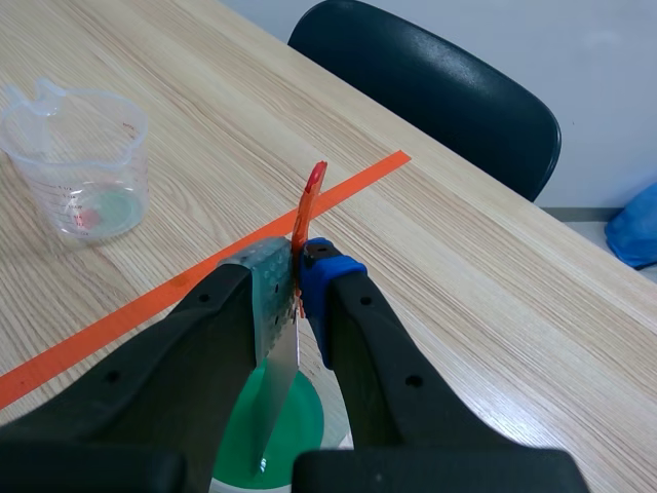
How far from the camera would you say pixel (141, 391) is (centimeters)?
6.1 cm.

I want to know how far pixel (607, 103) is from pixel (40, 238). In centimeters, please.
147.8 cm.

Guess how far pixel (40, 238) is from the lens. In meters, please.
0.310 m.

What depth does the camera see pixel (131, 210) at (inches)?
12.1 in.

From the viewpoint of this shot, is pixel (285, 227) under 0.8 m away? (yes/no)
Yes.

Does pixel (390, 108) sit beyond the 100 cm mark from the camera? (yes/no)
No.

